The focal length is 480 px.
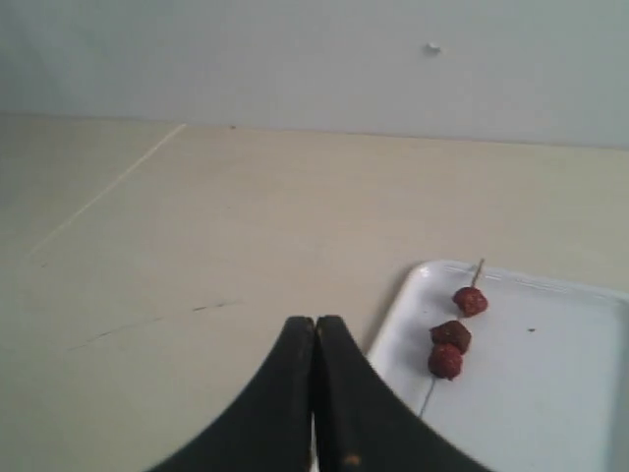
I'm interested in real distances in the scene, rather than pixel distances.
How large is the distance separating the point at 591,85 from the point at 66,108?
37.60 inches

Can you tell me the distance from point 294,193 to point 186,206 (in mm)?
161

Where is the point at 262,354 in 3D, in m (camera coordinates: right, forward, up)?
(-0.048, 0.462, -0.130)

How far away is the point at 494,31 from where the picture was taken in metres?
0.505

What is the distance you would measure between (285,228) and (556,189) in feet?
1.007

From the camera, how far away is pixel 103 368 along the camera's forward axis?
500 millimetres

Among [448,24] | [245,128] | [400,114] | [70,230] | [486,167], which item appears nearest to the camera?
[448,24]

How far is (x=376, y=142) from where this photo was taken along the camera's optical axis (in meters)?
0.686

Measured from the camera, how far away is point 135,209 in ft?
2.339

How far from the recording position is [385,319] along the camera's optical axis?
44.8 cm

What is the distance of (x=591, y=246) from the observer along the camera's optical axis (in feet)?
1.503

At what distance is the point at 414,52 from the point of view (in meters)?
0.568

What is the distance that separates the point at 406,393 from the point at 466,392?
0.047 metres

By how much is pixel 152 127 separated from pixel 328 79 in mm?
419

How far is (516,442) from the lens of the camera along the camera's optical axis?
0.348 meters

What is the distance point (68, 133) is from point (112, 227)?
42.1 cm

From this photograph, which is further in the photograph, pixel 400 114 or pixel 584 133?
pixel 400 114

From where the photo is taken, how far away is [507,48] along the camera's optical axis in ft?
1.672

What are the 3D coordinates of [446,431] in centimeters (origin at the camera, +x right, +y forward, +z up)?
(10.0, 36.6, -16.0)

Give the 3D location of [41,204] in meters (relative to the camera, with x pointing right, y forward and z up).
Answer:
(-0.443, 0.798, 0.022)

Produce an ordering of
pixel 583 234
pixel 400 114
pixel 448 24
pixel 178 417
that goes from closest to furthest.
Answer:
pixel 178 417 < pixel 583 234 < pixel 448 24 < pixel 400 114

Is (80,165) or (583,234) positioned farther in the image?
(80,165)

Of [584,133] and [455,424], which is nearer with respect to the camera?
[455,424]
